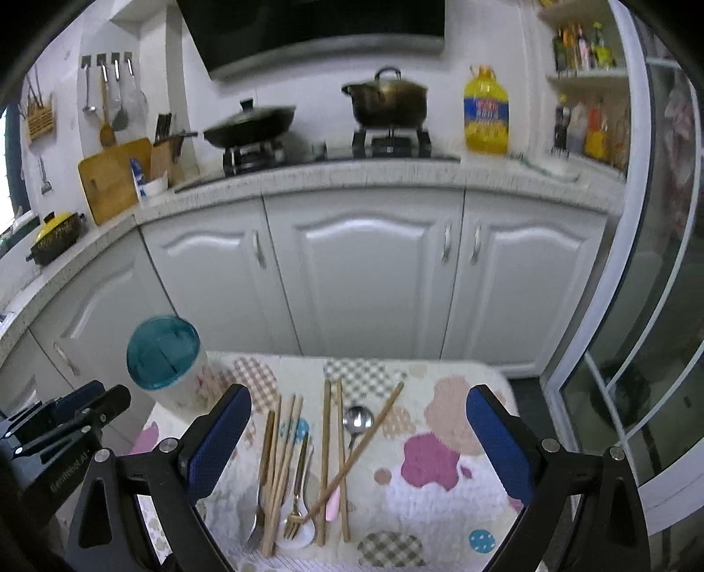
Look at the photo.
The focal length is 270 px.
Q: Of point (339, 398) and point (386, 190), which lies nearer to the camera?
A: point (339, 398)
Q: What's the camera depth reading for point (341, 159)?
A: approximately 540 mm
Q: Under 1000 mm from the camera, point (390, 130)?
A: yes
Q: Work out how far point (185, 423) is from the camera's viewpoint.
A: approximately 343 mm
